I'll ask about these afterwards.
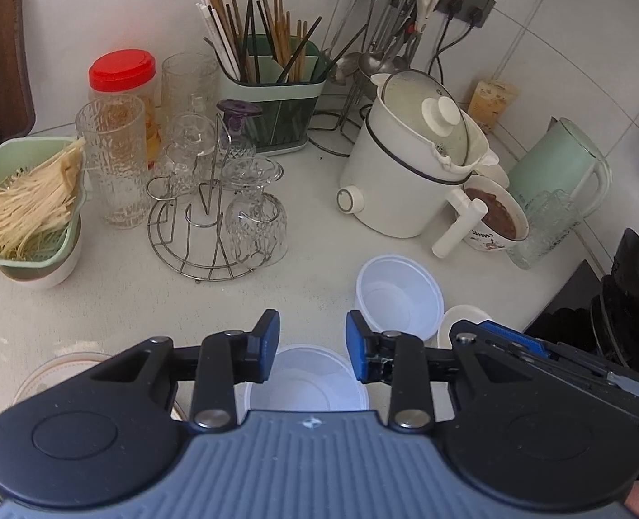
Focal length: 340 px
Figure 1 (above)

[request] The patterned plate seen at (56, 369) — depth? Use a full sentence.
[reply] The patterned plate seen at (56, 369) lies at roughly 9.4 inches from the camera.
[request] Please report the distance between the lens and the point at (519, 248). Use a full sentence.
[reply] The point at (519, 248) lies at roughly 22.0 inches from the camera.
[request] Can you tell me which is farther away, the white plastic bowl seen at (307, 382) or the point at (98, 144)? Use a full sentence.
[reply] Ranking the white plastic bowl seen at (307, 382) and the point at (98, 144) by depth, the farther comes out as the white plastic bowl seen at (307, 382).
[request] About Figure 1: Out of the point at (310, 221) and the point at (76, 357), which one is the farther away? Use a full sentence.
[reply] In terms of distance to the camera, between the point at (310, 221) and the point at (76, 357) the larger belongs to the point at (310, 221).
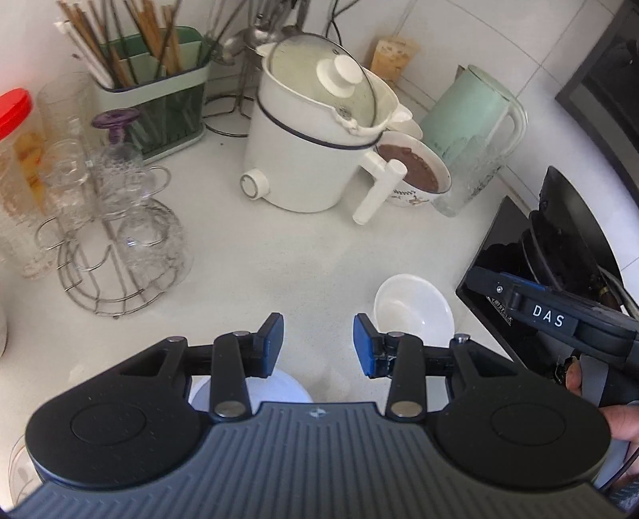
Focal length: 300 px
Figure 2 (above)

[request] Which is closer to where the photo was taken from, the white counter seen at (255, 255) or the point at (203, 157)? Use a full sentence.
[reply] For the white counter seen at (255, 255) versus the point at (203, 157), closer to the camera is the white counter seen at (255, 255).
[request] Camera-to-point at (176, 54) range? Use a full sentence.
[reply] In camera coordinates, the point at (176, 54) has a depth of 10.5 inches.
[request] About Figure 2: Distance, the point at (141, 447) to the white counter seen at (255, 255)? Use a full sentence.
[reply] The white counter seen at (255, 255) lies at a distance from the point at (141, 447) of about 12.8 inches.
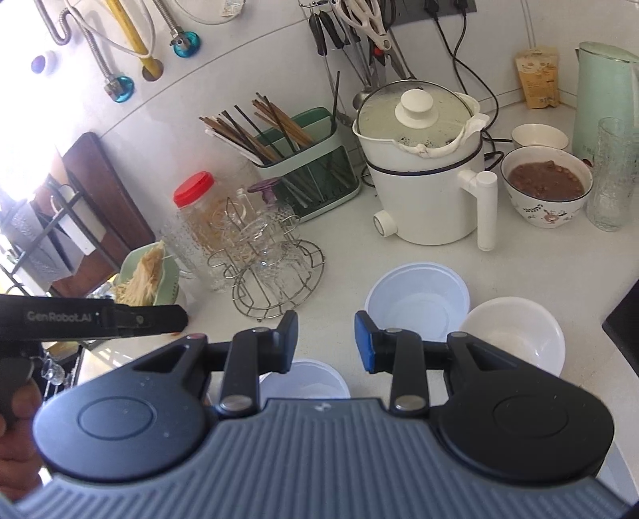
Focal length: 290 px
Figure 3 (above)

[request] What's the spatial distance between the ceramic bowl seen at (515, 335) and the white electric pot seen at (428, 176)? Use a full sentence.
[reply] Going straight from the ceramic bowl seen at (515, 335) to the white electric pot seen at (428, 176) covers 8.3 inches.
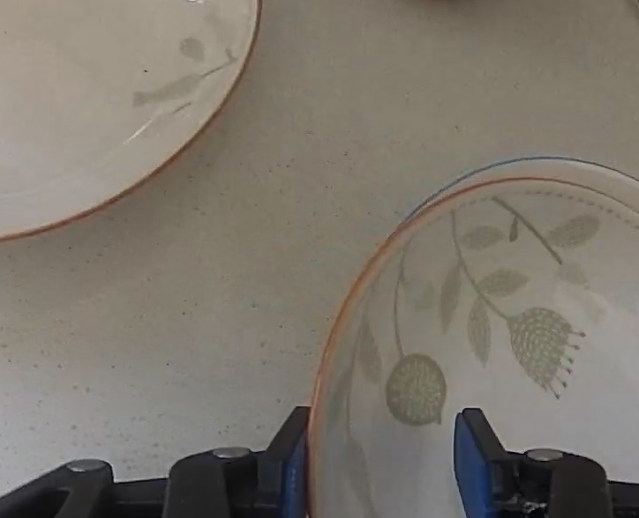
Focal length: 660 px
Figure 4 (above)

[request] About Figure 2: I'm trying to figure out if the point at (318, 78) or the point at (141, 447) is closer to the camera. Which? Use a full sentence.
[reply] Between the point at (318, 78) and the point at (141, 447), the one more in the foreground is the point at (141, 447).
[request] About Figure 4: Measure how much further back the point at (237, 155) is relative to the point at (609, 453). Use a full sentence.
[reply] The point at (237, 155) sits deeper in the scene than the point at (609, 453), by 1.3 inches.
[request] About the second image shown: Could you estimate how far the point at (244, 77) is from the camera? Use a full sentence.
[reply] The camera is separated from the point at (244, 77) by 17.7 inches.
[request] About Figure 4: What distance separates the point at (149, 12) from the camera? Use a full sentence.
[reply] Measured from the camera, the point at (149, 12) is 9.6 inches away.
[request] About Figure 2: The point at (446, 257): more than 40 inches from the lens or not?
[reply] no
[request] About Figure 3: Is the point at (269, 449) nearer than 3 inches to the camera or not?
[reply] yes
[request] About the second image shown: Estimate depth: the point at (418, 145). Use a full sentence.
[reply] In camera coordinates, the point at (418, 145) has a depth of 20.3 inches.
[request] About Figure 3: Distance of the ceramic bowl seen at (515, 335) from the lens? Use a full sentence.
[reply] The camera sees the ceramic bowl seen at (515, 335) at a depth of 10.5 inches.
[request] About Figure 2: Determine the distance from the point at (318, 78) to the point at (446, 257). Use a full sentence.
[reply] Measured point to point, the point at (318, 78) and the point at (446, 257) are 13.8 inches apart.
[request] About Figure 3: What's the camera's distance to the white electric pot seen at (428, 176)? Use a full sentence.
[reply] The depth of the white electric pot seen at (428, 176) is 12.8 inches.
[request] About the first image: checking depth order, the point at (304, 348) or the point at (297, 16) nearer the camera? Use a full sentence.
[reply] Comparing how far the point at (304, 348) and the point at (297, 16) are from the camera, the nearer is the point at (304, 348).
